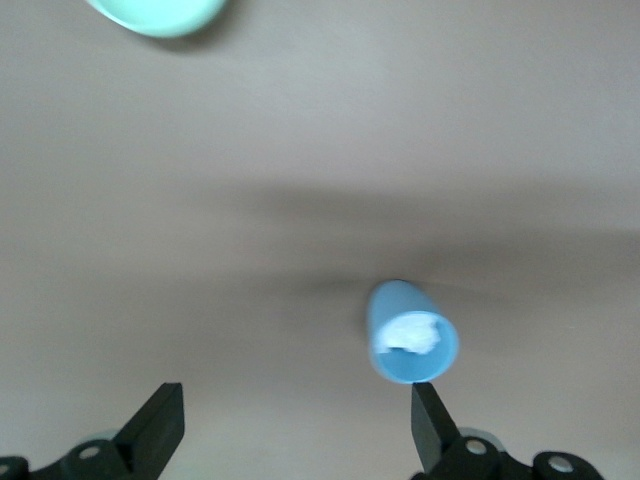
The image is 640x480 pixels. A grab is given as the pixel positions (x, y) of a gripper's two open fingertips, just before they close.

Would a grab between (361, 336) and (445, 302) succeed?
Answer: Yes

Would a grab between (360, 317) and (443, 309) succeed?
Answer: Yes

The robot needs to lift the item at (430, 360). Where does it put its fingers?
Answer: [[363, 332], [441, 302]]

